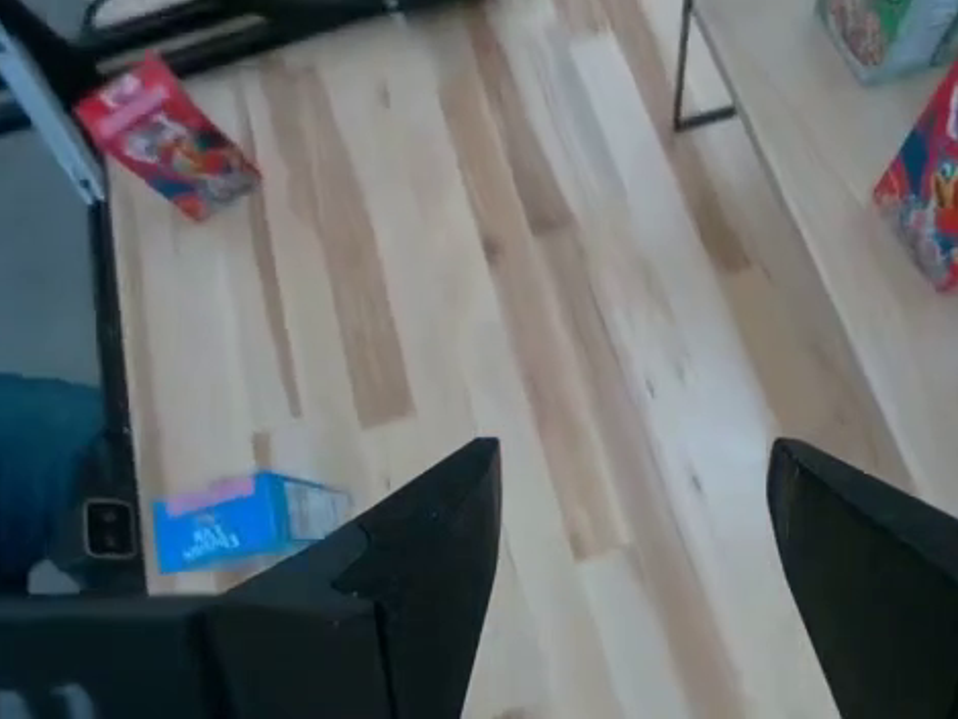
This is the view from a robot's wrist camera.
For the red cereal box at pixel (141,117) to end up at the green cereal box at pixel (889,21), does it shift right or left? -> right
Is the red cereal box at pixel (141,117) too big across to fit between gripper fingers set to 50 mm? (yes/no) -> Yes.
